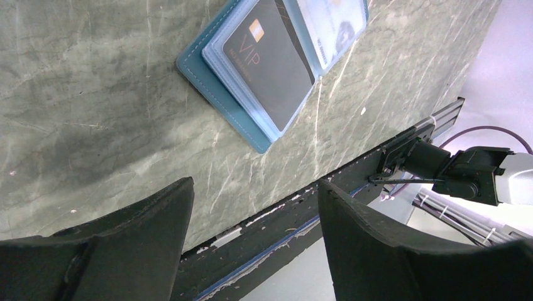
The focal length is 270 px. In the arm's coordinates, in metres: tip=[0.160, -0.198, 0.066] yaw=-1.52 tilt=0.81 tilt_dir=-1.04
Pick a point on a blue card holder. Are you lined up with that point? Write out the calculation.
Blue card holder: at (193, 67)
Spot straight below the gripper: (199, 144)
Gap right in the image ≈ -0.005 m
Gap up in the image ≈ 0.056 m
Image right, in the arm's axes = (cos(yaw), sin(yaw)) = (cos(-1.52), sin(-1.52)) = (0.051, -0.999)
Image up, in the arm's axes = (-sin(yaw), cos(yaw)) = (0.999, 0.051)
Move = gap right × image right + gap up × image up = -0.005 × (0.051, -0.999) + 0.056 × (0.999, 0.051) = (0.056, 0.008) m
Target = tip + move = (0.160, -0.198) + (0.056, 0.008) = (0.216, -0.190) m
Length of the move = √(0.056² + 0.008²) = 0.057 m
Lined up (within 0.02 m)? 0.057 ≥ 0.02, so no
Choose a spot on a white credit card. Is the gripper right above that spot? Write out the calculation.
White credit card: at (334, 17)
Spot straight below the gripper: (199, 144)
Gap right in the image ≈ 0.110 m
Gap up in the image ≈ 0.076 m
Image right, in the arm's axes = (cos(yaw), sin(yaw)) = (cos(-1.52), sin(-1.52)) = (0.051, -0.999)
Image up, in the arm's axes = (-sin(yaw), cos(yaw)) = (0.999, 0.051)
Move = gap right × image right + gap up × image up = 0.110 × (0.051, -0.999) + 0.076 × (0.999, 0.051) = (0.082, -0.106) m
Target = tip + move = (0.160, -0.198) + (0.082, -0.106) = (0.242, -0.304) m
Length of the move = √(0.082² + (-0.106)²) = 0.134 m
Lined up (within 0.02 m)? 0.134 ≥ 0.02, so no
